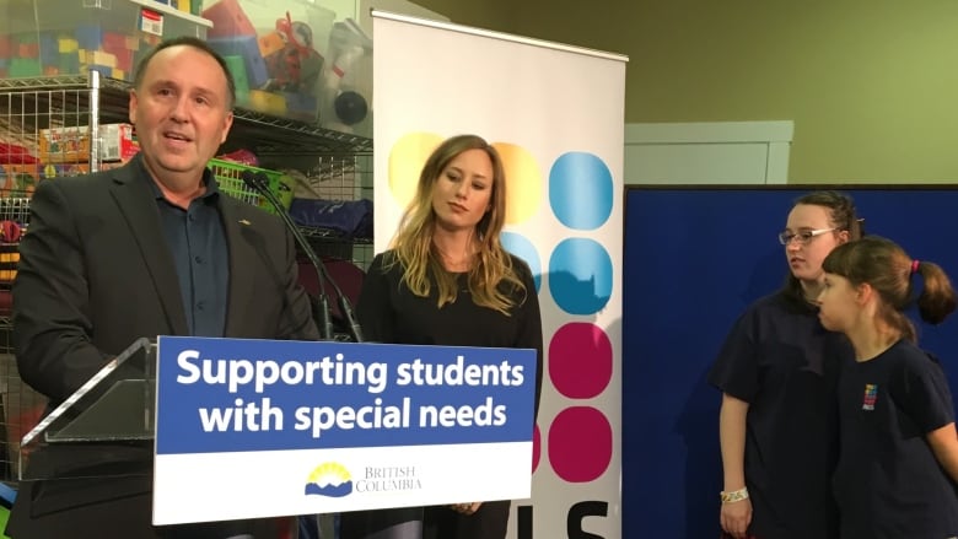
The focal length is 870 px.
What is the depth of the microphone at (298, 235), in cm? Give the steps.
Opposite edges: (250, 170), (336, 336)
Physical size parallel to the image plane ≈ 31.6 cm
Size in the image = √((336 - 250)² + (336 - 170)²) = 187 px
Depth = focal length × physical size / size in the image = 870 × 31.6 / 187 = 147.0 cm
